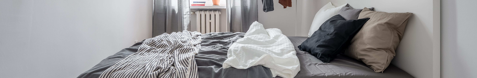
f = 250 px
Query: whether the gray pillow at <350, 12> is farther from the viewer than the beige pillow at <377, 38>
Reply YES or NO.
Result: YES.
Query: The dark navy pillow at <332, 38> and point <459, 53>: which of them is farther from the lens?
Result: the dark navy pillow at <332, 38>
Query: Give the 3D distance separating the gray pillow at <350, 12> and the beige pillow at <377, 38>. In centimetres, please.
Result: About 61.3 cm.
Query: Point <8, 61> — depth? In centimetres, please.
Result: Roughly 159.9 cm.
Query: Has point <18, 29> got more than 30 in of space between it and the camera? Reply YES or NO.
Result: YES.
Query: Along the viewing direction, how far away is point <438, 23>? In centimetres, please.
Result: Close to 125.7 cm.
